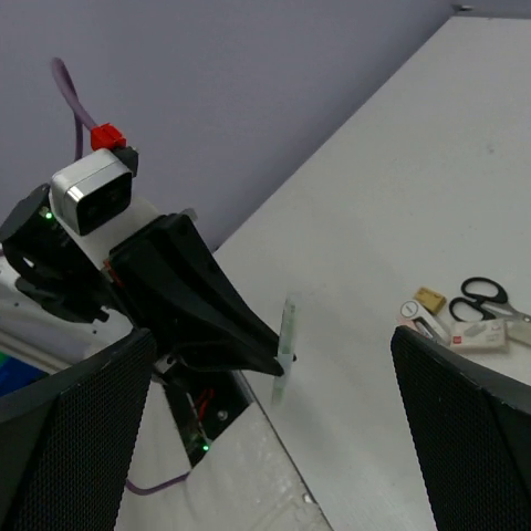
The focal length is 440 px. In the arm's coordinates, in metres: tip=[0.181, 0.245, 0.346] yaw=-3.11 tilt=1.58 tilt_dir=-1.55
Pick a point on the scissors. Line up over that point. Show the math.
Scissors: at (485, 297)
Spot straight below the gripper: (504, 509)
Error right in the picture ≈ 0.045 m (as if seen from straight overhead; perspective puts the point's pixel left of the landing spot)
Error up in the picture ≈ 0.201 m
Picture right, in the arm's axes = (cos(yaw), sin(yaw)) = (cos(-3.11), sin(-3.11)) = (-1.000, -0.032)
Picture up, in the arm's axes = (-sin(yaw), cos(yaw)) = (0.032, -1.000)
Move = error right × picture right + error up × picture up = 0.045 × (-1.000, -0.032) + 0.201 × (0.032, -1.000) = (-0.039, -0.202) m
Target = tip + move = (0.181, 0.245) + (-0.039, -0.202) = (0.142, 0.043) m
Distance to move = √((-0.039)² + (-0.202)²) = 0.206 m
Lined up before moving (within 0.02 m)? 0.206 ≥ 0.02, so no
